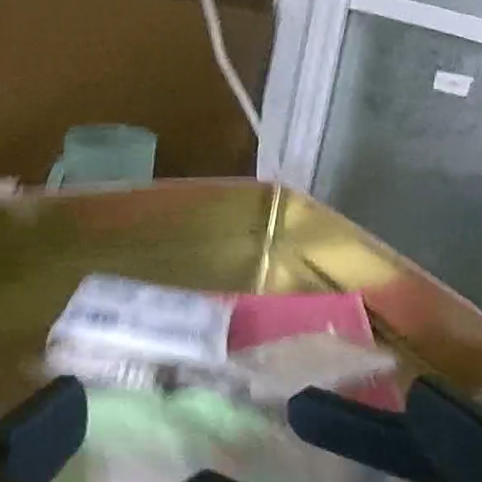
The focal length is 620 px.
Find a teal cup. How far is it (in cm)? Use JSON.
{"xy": [110, 157], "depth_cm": 49.2}
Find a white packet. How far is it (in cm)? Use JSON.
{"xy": [147, 327], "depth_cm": 34.9}
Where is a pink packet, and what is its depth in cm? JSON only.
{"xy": [305, 327], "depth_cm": 43.3}
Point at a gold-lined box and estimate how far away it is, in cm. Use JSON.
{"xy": [114, 244], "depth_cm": 48.9}
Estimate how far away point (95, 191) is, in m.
0.458
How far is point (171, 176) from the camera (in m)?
0.611
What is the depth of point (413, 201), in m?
0.604
